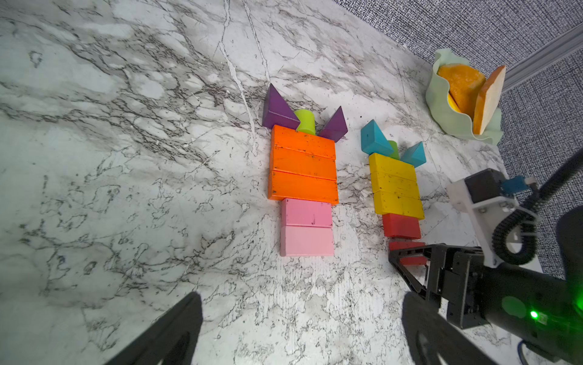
Going by the photo, to move the red block at (401, 226) to where the lime stub is, would you go right or left?
A) right
B) left
Answer: B)
With respect to the image's vertical axis, is the lime stub displaced down or up from the red block at (401, 226)?
A) down
B) up
Answer: B)
Suppose the fingers open to 45 mm. Is the red block at (401, 226) too wide to slip between them?
A) Yes
B) No
Answer: B)
